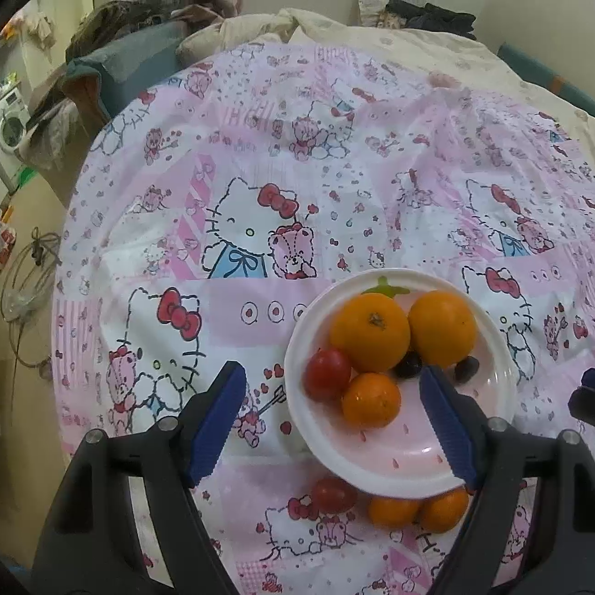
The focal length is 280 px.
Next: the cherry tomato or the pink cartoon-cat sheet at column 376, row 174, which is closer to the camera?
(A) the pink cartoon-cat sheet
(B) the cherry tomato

B

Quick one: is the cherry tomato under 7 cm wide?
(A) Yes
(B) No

A

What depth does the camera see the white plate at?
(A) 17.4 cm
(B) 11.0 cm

A

